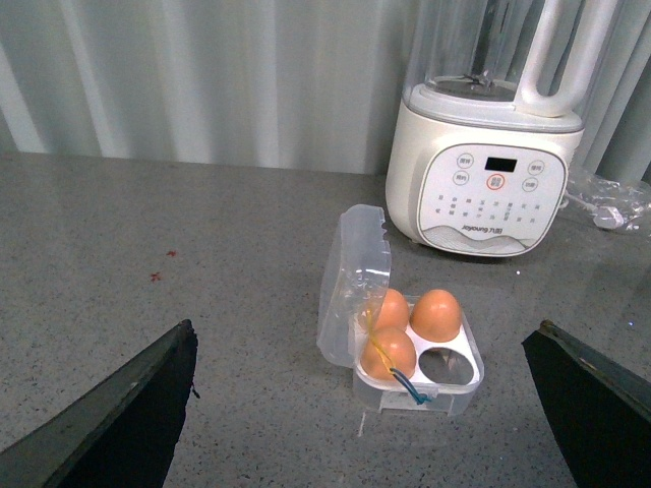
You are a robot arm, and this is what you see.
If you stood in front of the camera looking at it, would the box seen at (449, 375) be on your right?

No

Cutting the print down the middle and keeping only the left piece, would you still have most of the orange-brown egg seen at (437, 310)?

No

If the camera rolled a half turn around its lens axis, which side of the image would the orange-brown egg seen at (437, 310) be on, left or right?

Left

